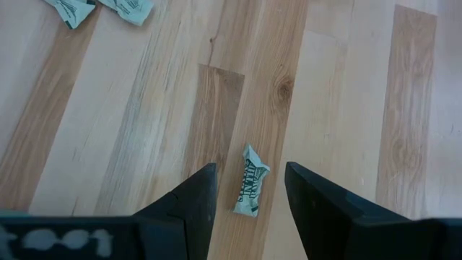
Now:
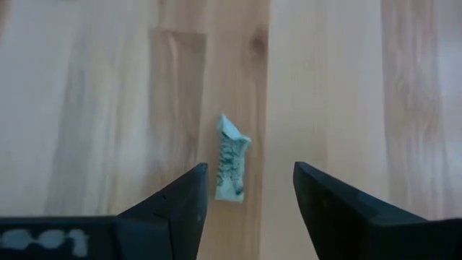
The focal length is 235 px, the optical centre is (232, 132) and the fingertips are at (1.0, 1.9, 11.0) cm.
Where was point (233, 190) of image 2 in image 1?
[250, 206]
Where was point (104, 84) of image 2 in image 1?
[157, 106]
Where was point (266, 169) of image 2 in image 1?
[276, 193]
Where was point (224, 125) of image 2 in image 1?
[250, 153]
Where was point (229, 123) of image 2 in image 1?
[253, 152]
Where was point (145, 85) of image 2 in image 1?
[190, 111]
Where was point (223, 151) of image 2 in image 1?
[246, 174]
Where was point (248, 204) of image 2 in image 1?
[259, 219]
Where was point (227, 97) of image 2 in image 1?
[253, 130]
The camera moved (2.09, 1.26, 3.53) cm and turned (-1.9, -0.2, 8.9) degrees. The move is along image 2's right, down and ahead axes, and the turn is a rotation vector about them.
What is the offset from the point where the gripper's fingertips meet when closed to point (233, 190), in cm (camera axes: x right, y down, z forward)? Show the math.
Match in image 1: (250, 206)
Lens distortion: small
Corrected for the turn = (250, 206) rotated by (1.9, 0.2, -8.9) degrees = (261, 194)
Shift in x = 261 - 233 = 28 px
Pixels from centre = 261 - 232 = 29 px
Depth = (focal length × move right - pixels from centre × move ahead) / shift = (235 × 2.09 - 29 × 3.53) / 28 = (491.15 - 102.37) / 28 = 388.78 / 28 = 13.9 cm
Right of the camera = (x - centre x) × depth / focal length = (233 - 232) × 13.9 / 235 = 0.1 cm
Down from the camera = (y - centre y) × depth / focal length = (190 - 132) × 13.9 / 235 = 3.4 cm
From the fingertips = (right, down, depth) - fingertips = (0.1, 3.4, 13.9) - (1.0, 1.9, 11.0) = (-0.9, 1.5, 2.9) cm
Between the fingers? no
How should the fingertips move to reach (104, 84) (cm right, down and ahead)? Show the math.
Match in image 1: (157, 106)
Lens distortion: small
Corrected for the turn = (157, 106) rotated by (1.9, 0.2, -8.9) degrees = (154, 110)
Shift in x = 154 - 104 = 50 px
Pixels from centre = 154 - 232 = -78 px
Depth = (focal length × move right - pixels from centre × move ahead) / shift = (235 × 2.09 - (-78) × 3.53) / 50 = (491.15 - (-275.34)) / 50 = 766.49 / 50 = 15.3 cm
Right of the camera ≈ -8.5 cm
Down from the camera ≈ -3.2 cm
From the fingertips = (right, down, depth) - fingertips = (-8.5, -3.2, 15.3) - (1.0, 1.9, 11.0) = (-9.5, -5.1, 4.3) cm
Between the fingers? no
